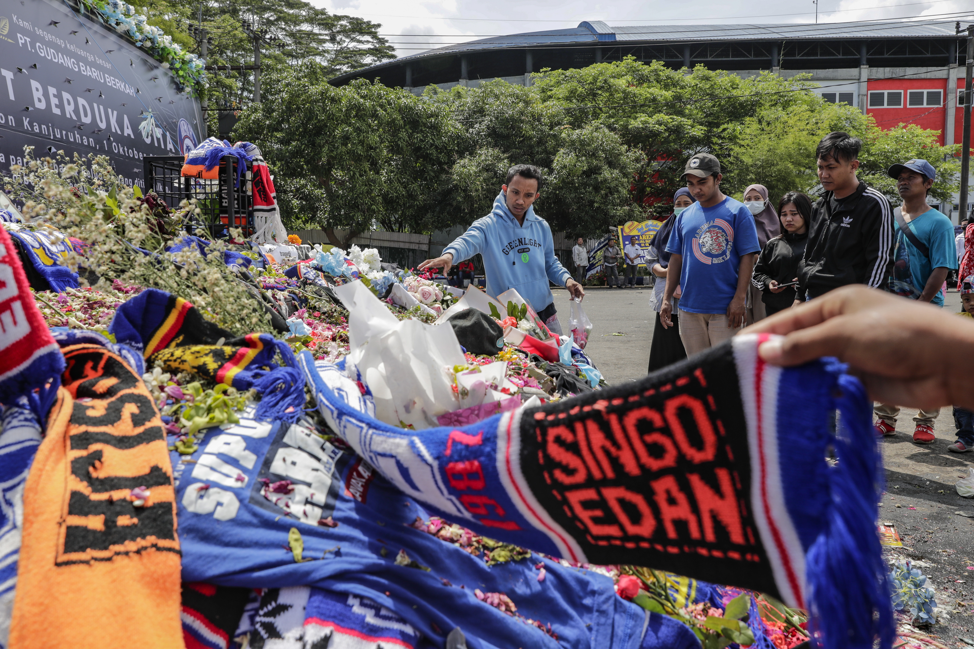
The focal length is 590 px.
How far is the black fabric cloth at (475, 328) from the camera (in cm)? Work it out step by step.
Endpoints: (454, 331), (503, 331)
True span ≈ 19.7 cm
Span in pixels = 503 - 454 = 49 px
Depth = focal length * true span / span in pixels = 590 * 19.7 / 49 = 237.2 cm
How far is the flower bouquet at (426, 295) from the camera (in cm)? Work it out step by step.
Endpoints: (402, 281), (454, 302)
True span ≈ 32.1 cm
Span in pixels = sqrt((454 - 402)^2 + (302 - 281)^2) = 56 px
Depth = focal length * true span / span in pixels = 590 * 32.1 / 56 = 338.2 cm
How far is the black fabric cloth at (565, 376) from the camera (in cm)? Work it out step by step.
Endpoints: (530, 354), (591, 390)
True span ≈ 27.5 cm
Span in pixels = sqrt((591 - 530)^2 + (390 - 354)^2) = 71 px
Depth = focal length * true span / span in pixels = 590 * 27.5 / 71 = 228.5 cm
